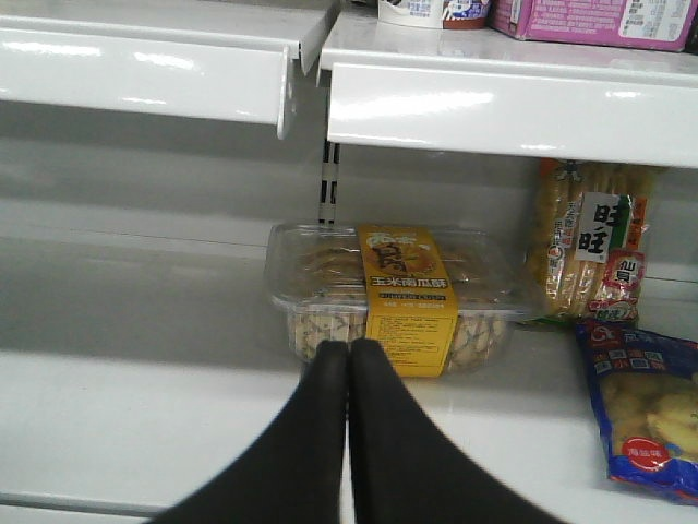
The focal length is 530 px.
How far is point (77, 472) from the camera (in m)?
0.38
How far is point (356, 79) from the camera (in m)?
0.20
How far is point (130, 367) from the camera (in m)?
0.48
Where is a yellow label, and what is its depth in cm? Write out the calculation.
Position in the image: (412, 302)
Endpoints: (369, 303), (455, 296)
Span in pixels = √((455 − 369)² + (303 − 296)²) = 86 px
Physical span ≈ 7.4 cm
Depth = focal length × physical span ÷ span in pixels = 530 × 7.4 ÷ 86 = 45.6 cm
